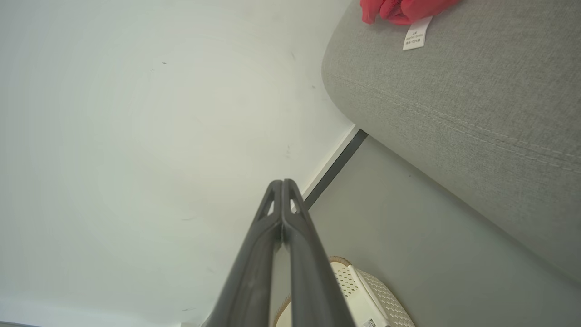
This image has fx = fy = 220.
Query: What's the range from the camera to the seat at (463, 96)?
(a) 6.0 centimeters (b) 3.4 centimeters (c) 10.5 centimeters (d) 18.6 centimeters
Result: d
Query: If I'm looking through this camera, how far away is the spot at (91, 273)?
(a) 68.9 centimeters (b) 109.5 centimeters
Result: a
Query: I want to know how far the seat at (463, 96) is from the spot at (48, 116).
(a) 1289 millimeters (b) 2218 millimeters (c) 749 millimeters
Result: c
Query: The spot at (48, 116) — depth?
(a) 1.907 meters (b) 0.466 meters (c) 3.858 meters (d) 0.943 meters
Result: b
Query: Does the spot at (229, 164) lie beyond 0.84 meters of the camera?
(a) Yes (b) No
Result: b
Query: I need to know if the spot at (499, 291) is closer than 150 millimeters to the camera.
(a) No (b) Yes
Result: a
